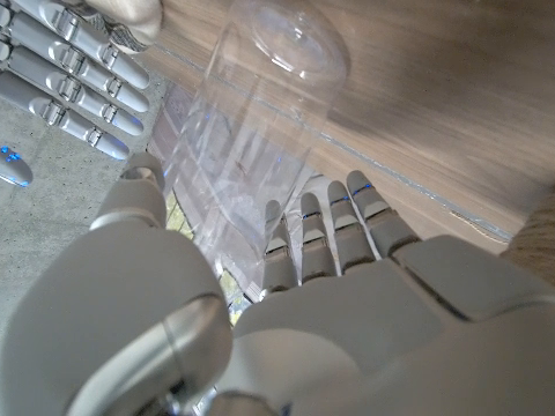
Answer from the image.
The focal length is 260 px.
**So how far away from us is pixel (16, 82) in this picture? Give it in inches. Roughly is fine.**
~8 in

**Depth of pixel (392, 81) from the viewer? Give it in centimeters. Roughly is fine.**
~13 cm

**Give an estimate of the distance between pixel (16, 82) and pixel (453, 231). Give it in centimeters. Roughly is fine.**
~44 cm

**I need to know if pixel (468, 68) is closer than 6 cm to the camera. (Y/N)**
N

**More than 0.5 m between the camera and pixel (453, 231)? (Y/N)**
N

